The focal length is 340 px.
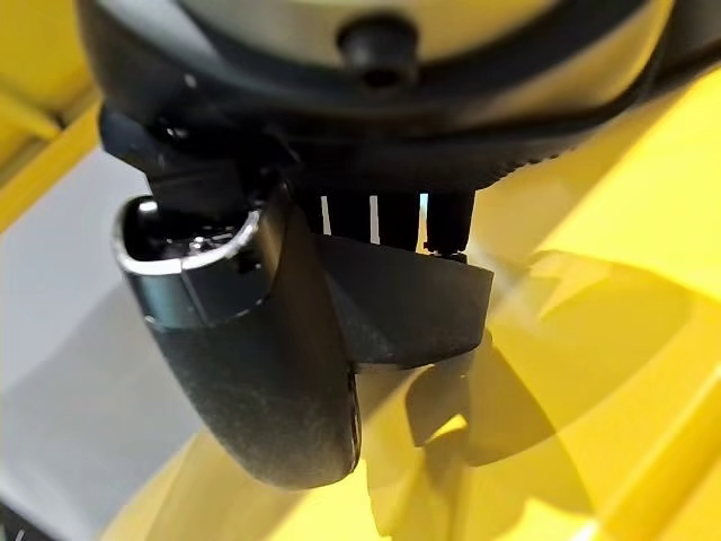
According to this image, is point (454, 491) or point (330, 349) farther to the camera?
point (454, 491)

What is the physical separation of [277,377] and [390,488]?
0.279ft

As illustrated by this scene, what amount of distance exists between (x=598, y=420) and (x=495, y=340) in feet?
0.14

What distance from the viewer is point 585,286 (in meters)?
0.13

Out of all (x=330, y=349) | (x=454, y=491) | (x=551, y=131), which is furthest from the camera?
(x=454, y=491)

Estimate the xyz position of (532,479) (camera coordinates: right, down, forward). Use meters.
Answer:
(0.050, 0.057, 0.098)

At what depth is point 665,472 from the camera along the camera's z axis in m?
0.08

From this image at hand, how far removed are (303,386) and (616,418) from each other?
89mm

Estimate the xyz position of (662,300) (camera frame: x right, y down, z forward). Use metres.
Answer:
(0.096, 0.006, 0.107)

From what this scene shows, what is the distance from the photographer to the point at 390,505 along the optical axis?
121mm

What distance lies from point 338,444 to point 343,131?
7.0 centimetres

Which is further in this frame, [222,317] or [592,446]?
[592,446]

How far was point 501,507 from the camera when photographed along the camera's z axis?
99 millimetres

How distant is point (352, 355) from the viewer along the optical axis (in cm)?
8.4

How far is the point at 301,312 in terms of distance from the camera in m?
0.07

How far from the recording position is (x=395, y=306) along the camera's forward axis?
88 millimetres

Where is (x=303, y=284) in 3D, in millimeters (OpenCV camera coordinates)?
(-11, 0, 67)

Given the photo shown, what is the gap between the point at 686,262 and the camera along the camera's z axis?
0.11 meters

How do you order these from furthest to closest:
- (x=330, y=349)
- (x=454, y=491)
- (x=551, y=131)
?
(x=454, y=491)
(x=330, y=349)
(x=551, y=131)

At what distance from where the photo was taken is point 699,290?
0.336ft

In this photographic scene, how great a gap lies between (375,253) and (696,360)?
9.2 centimetres

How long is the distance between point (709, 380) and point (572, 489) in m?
0.04

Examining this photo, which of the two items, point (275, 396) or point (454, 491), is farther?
point (454, 491)
